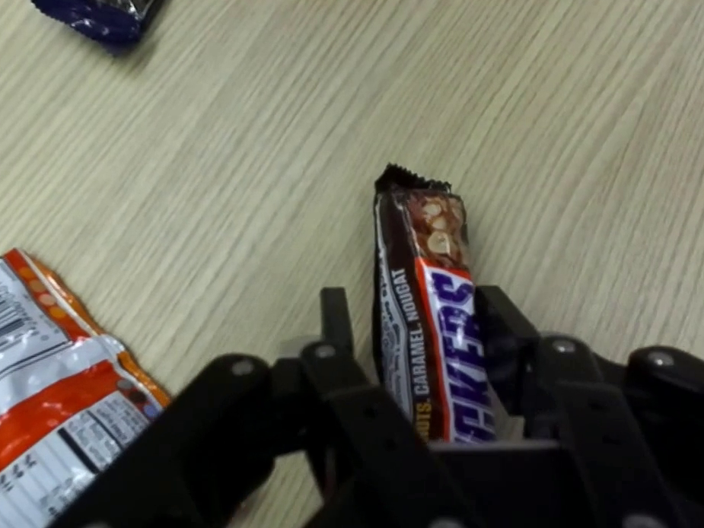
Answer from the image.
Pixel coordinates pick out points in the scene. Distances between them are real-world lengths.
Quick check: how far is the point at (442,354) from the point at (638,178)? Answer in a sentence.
Taking depth into account, the point at (442,354) and the point at (638,178) are 11.3 cm apart.
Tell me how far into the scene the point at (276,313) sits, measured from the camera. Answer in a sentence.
The point at (276,313) has a depth from the camera of 19.9 cm.
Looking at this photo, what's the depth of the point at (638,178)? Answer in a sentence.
Seen from the camera, the point at (638,178) lies at a depth of 21.6 cm.
